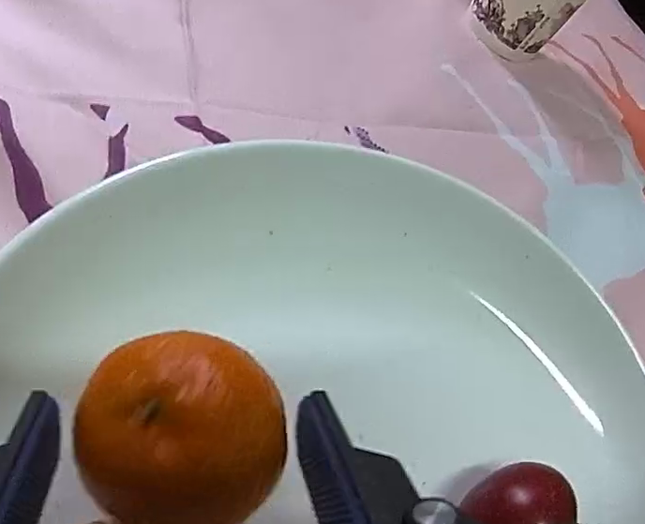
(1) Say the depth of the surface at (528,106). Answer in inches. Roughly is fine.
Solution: 12
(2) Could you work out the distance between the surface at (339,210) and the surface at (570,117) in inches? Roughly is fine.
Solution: 8
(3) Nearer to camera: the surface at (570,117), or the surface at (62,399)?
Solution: surface at (62,399)
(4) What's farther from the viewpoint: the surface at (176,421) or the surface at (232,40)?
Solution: surface at (232,40)
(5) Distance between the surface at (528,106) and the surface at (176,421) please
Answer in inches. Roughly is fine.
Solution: 11
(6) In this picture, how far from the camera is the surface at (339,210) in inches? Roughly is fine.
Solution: 8
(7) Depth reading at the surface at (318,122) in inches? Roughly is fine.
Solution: 10
